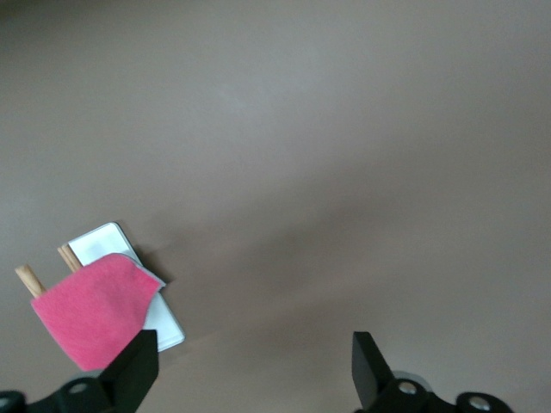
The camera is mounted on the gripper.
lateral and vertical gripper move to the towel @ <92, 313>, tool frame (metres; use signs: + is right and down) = -0.24, 0.10
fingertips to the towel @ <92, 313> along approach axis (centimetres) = 28
